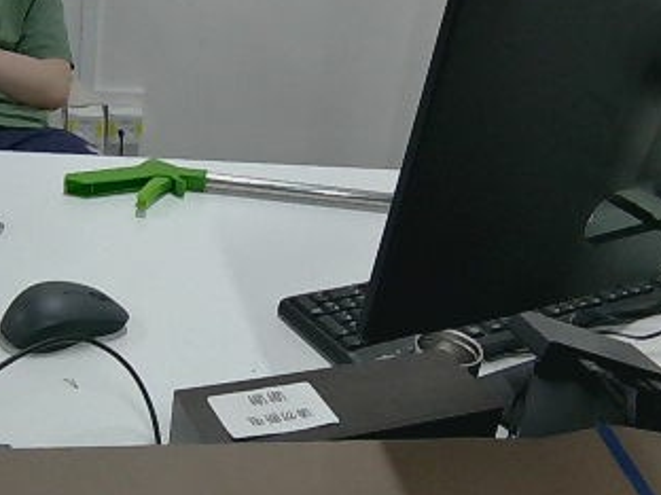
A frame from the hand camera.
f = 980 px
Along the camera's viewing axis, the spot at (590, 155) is 0.661m out.
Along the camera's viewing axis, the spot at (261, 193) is 1.149m out.
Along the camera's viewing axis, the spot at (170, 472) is 0.537m out.
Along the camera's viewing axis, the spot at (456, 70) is 0.553m out.
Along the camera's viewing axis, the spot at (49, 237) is 0.976m out.
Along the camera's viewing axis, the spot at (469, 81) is 0.562m out.
